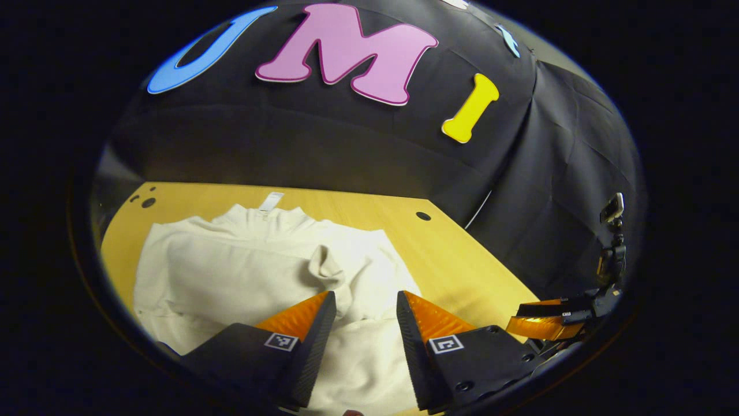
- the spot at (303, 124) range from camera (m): 0.362
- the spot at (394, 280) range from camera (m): 0.295
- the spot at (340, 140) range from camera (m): 0.429
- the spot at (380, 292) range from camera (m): 0.263
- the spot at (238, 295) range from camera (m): 0.178
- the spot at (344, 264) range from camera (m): 0.302
